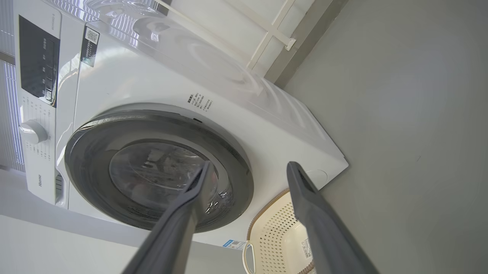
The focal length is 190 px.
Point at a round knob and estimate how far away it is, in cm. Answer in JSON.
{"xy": [32, 131], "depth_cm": 40.6}
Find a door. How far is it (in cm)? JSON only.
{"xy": [87, 152], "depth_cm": 41.9}
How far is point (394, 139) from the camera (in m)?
0.493
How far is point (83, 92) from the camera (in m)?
0.374
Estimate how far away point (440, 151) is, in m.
0.393
